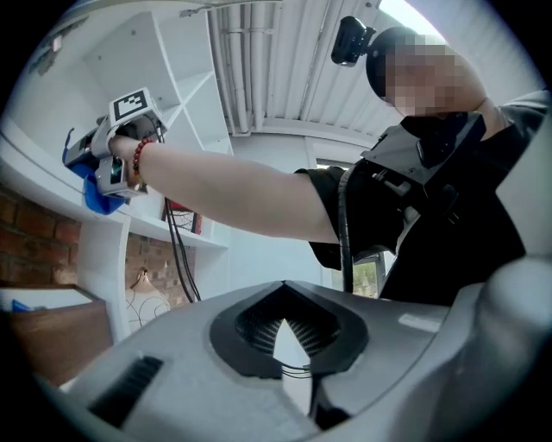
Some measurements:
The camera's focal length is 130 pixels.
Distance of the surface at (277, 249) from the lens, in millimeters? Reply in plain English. The distance from the camera to the surface at (277, 249) is 1130 millimeters.
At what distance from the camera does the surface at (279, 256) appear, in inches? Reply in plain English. The range from the camera to the surface at (279, 256) is 43.9 inches.
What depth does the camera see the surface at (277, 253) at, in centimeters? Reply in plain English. From where the picture was taken, the surface at (277, 253) is about 112.2 centimeters away.
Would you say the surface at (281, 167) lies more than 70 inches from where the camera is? No
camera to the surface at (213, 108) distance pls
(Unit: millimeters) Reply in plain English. Seen from the camera, the surface at (213, 108) lies at a depth of 496 millimeters.
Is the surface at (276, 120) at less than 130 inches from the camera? Yes
